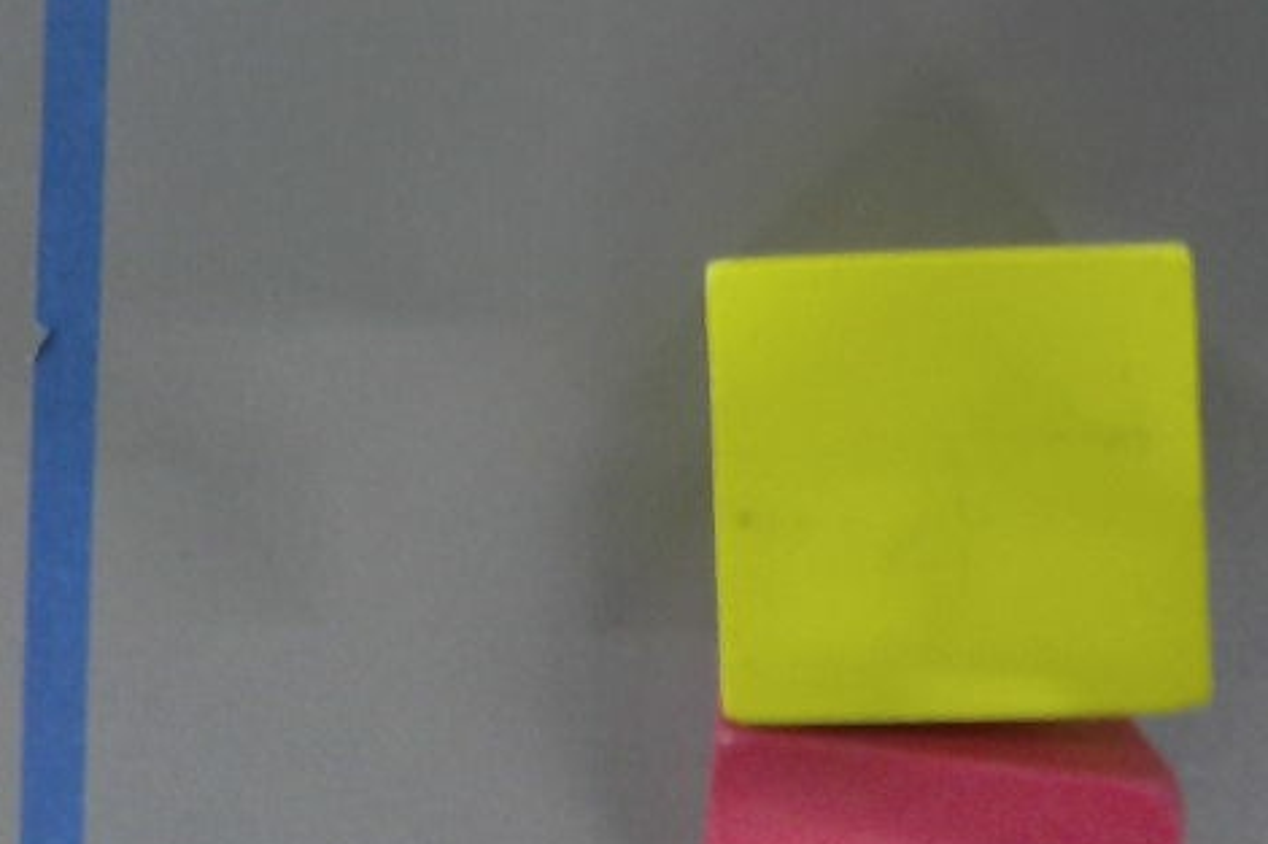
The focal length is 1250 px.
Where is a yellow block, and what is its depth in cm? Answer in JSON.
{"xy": [961, 516], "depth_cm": 13.3}
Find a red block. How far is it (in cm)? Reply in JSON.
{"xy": [1029, 799], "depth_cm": 13.1}
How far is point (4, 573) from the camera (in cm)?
19.2
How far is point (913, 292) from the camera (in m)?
0.134
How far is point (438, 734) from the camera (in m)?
0.187
